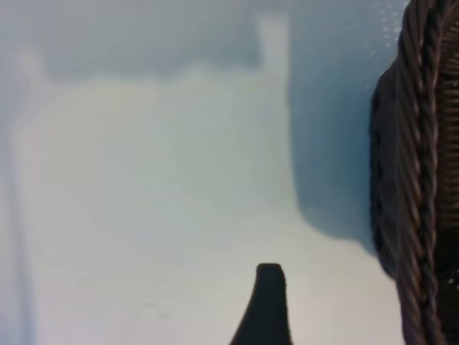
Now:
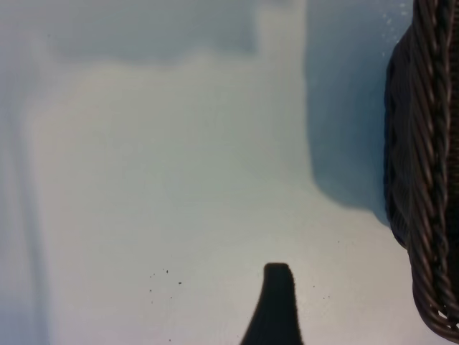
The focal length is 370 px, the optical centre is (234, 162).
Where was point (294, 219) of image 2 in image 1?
[279, 251]
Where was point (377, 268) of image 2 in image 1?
[363, 300]
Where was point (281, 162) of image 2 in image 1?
[266, 192]
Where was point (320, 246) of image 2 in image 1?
[306, 278]
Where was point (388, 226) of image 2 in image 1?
[375, 256]
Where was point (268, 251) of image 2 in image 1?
[253, 284]
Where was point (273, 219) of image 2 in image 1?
[258, 251]
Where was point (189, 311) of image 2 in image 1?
out of view
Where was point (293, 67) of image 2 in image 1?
[278, 97]
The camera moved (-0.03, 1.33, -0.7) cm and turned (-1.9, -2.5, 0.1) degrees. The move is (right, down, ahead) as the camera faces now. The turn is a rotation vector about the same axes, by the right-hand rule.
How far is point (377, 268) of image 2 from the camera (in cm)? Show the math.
Match in image 1: (363, 300)
Lens distortion: small
With the camera's turn undone = (363, 300) rotated by (1.9, 2.5, -0.1) degrees = (380, 288)
Shift in y = 288 - 268 = 20 px
Pixels from centre = 288 - 162 = 126 px
Depth = (focal length · move down - pixels from centre · move ahead) / shift = (370 · 1.33 - 126 · (-0.7)) / 20 = (492.1 - (-88.2)) / 20 = 580.3 / 20 = 29.0 cm
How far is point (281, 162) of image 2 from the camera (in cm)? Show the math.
Match in image 1: (266, 192)
Lens distortion: small
With the camera's turn undone = (266, 192) rotated by (1.9, 2.5, -0.1) degrees = (282, 180)
Shift in y = 180 - 162 = 18 px
Pixels from centre = 180 - 162 = 18 px
Depth = (focal length · move down - pixels from centre · move ahead) / shift = (370 · 1.33 - 18 · (-0.7)) / 18 = (492.1 - (-12.6)) / 18 = 504.7 / 18 = 28.0 cm
